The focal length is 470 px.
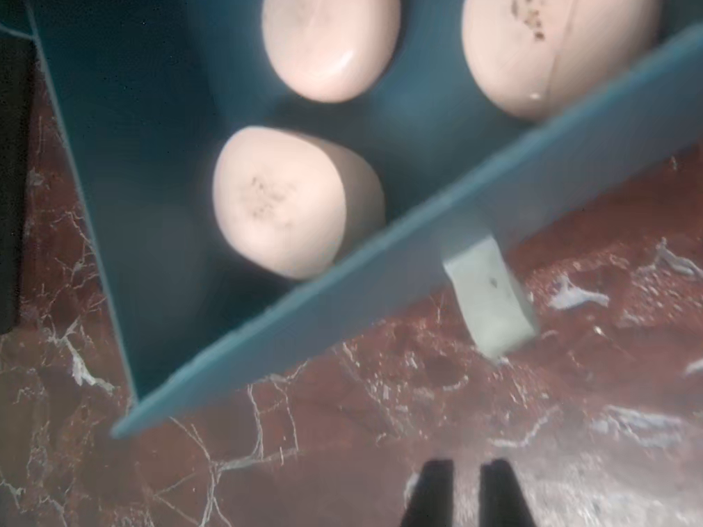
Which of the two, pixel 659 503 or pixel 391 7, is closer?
pixel 391 7

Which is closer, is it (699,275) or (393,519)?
(699,275)

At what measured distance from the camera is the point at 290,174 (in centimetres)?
14.7

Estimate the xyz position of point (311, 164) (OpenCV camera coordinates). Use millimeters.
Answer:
(-10, -28, 143)

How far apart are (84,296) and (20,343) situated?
129 millimetres

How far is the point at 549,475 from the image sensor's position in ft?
0.657

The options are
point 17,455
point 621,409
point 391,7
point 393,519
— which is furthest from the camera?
point 17,455

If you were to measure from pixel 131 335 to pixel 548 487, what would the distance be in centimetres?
17.1

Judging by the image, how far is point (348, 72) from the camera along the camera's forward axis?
14.2cm

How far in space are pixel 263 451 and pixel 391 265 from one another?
261mm

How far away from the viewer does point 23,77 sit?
520 mm

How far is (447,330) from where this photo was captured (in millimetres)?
231

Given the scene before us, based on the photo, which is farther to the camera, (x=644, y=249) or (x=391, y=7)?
(x=644, y=249)

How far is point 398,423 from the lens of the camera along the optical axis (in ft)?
0.829

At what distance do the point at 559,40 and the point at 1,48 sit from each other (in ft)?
1.836

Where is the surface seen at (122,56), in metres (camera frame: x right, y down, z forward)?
(-0.074, -0.066, 0.175)

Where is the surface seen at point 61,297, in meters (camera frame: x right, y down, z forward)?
(-0.246, 0.024, 0.493)

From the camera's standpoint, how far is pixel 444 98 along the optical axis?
0.137 metres

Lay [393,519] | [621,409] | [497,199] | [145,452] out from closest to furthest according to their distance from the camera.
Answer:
[497,199] < [621,409] < [393,519] < [145,452]

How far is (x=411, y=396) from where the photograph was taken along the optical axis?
9.73 inches

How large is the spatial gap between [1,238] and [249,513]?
0.362 m

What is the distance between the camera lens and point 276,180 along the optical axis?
0.150 meters
